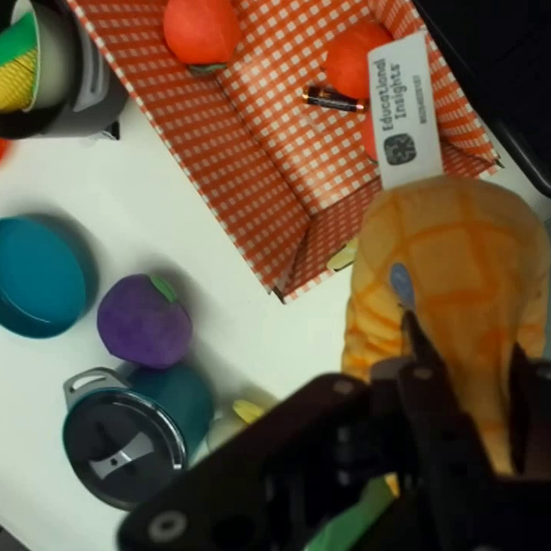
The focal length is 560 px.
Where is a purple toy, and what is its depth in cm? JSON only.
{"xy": [145, 321], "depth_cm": 46.5}
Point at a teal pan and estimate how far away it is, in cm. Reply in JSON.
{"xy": [31, 279], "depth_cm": 52.4}
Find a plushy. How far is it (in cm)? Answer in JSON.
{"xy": [451, 236], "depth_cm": 16.4}
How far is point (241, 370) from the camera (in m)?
0.536
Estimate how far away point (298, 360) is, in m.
0.526
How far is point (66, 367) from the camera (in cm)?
55.7
